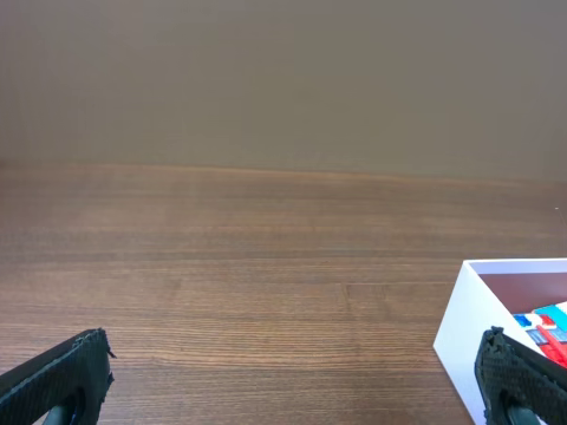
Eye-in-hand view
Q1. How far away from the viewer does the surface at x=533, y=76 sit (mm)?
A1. Around 550mm.

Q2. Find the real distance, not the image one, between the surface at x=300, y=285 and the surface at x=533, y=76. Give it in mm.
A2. Around 477mm.

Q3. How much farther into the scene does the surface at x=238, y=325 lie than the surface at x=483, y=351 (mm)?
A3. Around 240mm.

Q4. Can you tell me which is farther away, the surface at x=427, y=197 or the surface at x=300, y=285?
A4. The surface at x=427, y=197.

